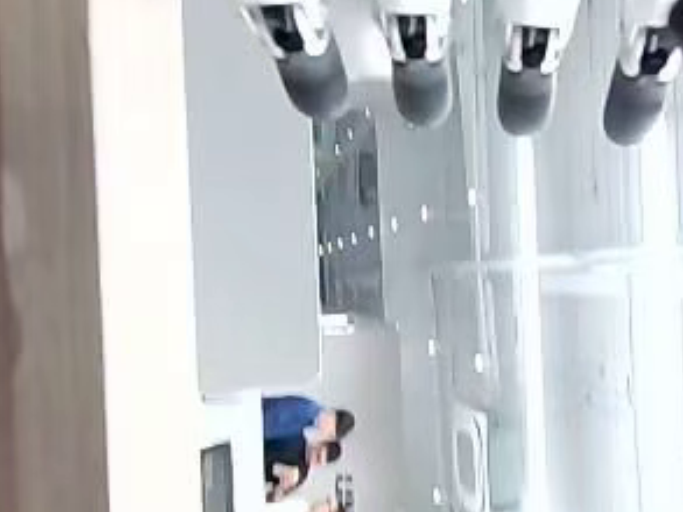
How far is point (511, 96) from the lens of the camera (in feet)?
0.586

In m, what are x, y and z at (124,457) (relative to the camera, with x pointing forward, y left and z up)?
(0.197, 0.052, -0.051)

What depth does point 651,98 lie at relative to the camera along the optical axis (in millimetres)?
175

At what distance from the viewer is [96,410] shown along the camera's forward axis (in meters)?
0.184

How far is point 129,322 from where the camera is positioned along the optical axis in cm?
20.3

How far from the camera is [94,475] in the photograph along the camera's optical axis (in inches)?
7.29

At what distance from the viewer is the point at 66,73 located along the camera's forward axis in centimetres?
18.2

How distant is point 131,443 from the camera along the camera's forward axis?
205 mm

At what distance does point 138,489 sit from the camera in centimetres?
20.9

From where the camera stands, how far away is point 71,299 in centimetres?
18.4
